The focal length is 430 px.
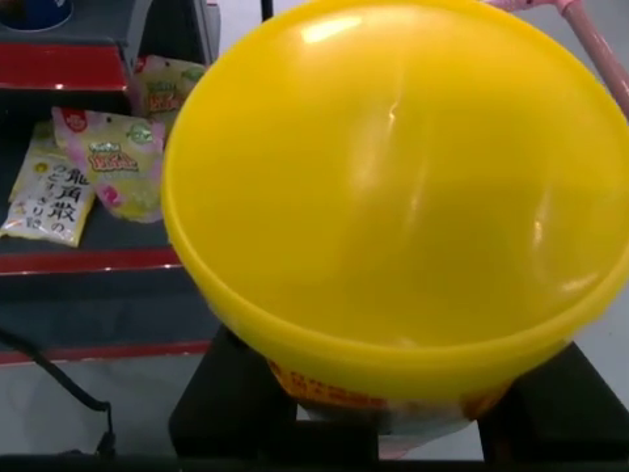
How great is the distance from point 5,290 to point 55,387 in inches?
10.83

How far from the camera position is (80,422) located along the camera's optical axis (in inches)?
43.42

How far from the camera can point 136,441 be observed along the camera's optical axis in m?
1.11

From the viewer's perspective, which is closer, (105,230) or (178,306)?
(105,230)

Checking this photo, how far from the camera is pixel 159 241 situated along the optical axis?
30.69 inches

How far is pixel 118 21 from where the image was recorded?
0.43m

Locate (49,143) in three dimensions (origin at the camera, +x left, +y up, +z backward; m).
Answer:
(0.501, 0.175, -0.842)

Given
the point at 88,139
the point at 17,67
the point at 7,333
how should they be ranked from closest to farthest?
the point at 17,67, the point at 88,139, the point at 7,333

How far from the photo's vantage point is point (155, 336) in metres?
1.10

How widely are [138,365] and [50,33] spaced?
3.159 feet

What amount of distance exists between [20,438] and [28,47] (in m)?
1.04

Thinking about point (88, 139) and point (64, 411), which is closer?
point (88, 139)

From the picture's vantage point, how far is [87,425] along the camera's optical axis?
43.40 inches

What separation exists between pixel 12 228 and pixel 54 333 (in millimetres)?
435

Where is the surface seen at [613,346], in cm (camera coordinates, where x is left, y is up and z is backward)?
(-96.9, -35.9, -132.2)

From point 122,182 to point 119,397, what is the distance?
2.248ft

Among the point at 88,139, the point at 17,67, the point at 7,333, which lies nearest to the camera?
the point at 17,67

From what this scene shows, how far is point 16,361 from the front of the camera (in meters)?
1.12

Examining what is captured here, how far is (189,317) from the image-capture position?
1124 millimetres

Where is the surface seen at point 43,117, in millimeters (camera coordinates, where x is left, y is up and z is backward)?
(533, 234, -879)

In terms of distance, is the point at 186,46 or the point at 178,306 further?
the point at 178,306

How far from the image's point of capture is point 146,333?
1103 mm

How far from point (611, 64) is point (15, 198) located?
962mm
